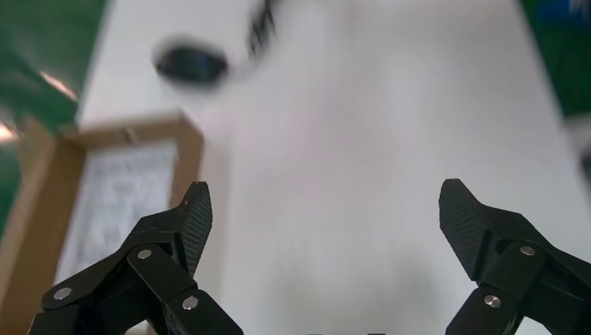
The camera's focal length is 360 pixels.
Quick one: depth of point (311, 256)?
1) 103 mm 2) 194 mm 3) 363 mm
3)
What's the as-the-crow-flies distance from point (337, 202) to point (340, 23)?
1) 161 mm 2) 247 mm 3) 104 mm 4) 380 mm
2)
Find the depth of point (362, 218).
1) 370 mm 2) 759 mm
1)
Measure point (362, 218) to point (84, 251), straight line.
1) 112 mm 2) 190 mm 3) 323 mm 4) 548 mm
3)
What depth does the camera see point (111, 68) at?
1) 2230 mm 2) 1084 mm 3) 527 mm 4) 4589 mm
3)
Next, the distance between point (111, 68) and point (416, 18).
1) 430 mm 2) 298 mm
1)
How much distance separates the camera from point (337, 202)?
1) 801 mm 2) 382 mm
2)
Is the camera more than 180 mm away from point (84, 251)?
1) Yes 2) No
1)
